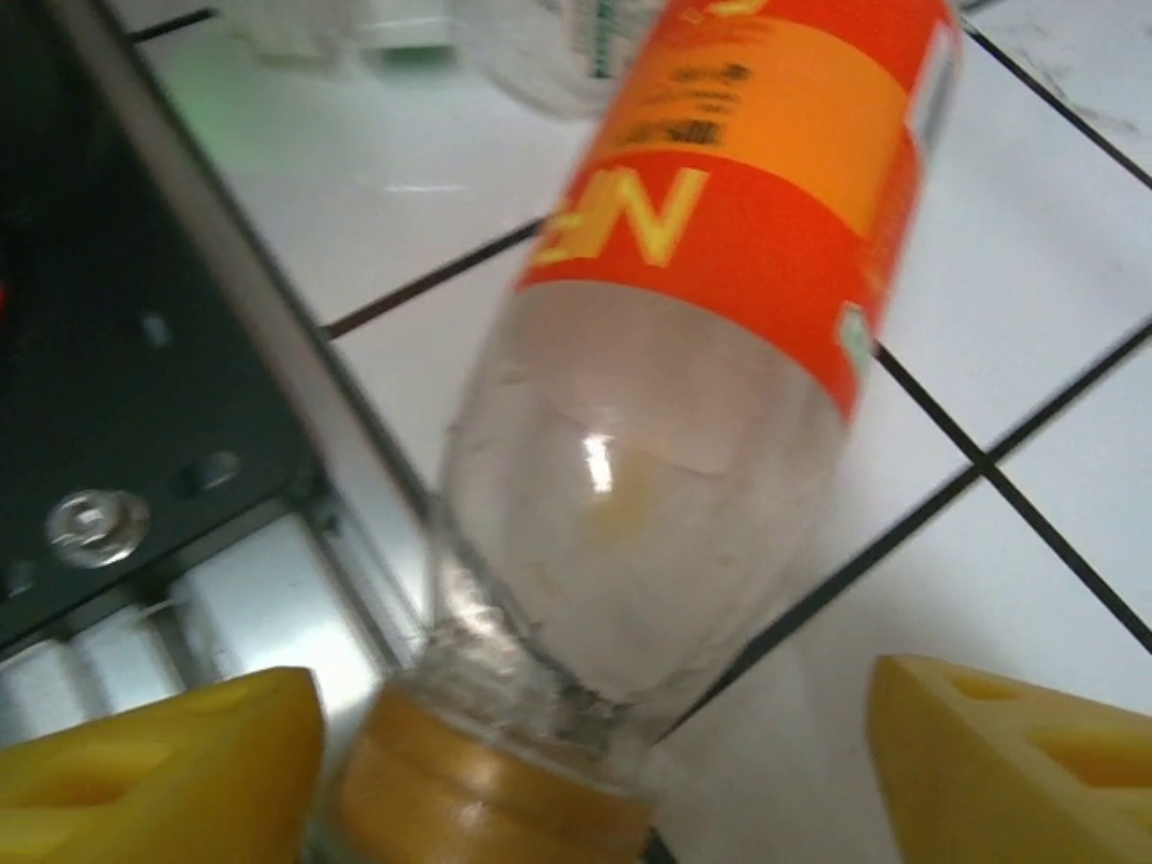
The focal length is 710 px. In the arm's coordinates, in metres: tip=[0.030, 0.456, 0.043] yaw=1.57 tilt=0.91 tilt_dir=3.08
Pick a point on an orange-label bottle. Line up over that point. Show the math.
Orange-label bottle: at (720, 306)
Spot straight below the gripper: (591, 702)
Error right in the image ~ 0.015 m
Error up in the image ~ 0.044 m
Image right, in the arm's axes = (cos(yaw), sin(yaw)) = (cos(1.57), sin(1.57)) = (0.001, 1.000)
Image up, in the arm's axes = (-sin(yaw), cos(yaw)) = (-1.000, 0.001)
Move = error right * image right + error up * image up = 0.015 * (0.001, 1.000) + 0.044 * (-1.000, 0.001) = (-0.044, 0.015) m
New position = tip + move = (0.030, 0.456) + (-0.044, 0.015) = (-0.014, 0.471) m
Length of the move = sqrt((-0.044)**2 + 0.015**2) = 0.046 m
Lined up to begin with (within 0.02 m)? 0.046 >= 0.02, so no
